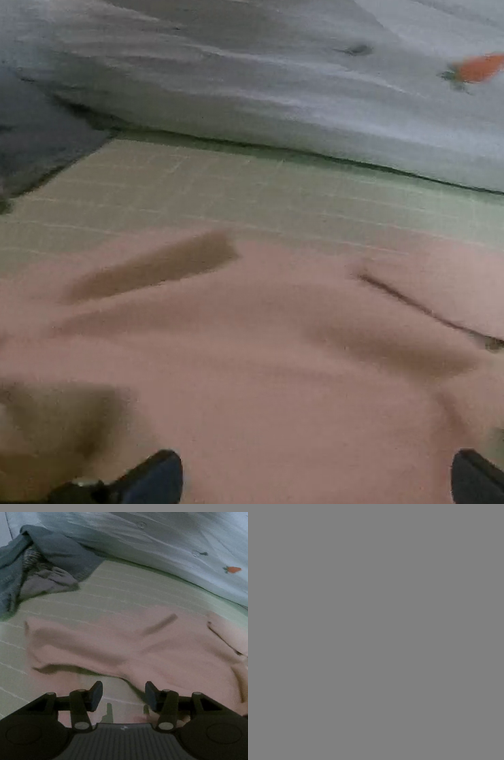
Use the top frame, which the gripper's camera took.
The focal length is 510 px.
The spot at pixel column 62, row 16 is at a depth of 23.7 inches.
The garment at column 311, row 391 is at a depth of 12.2 inches.
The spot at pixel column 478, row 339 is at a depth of 13.9 inches.
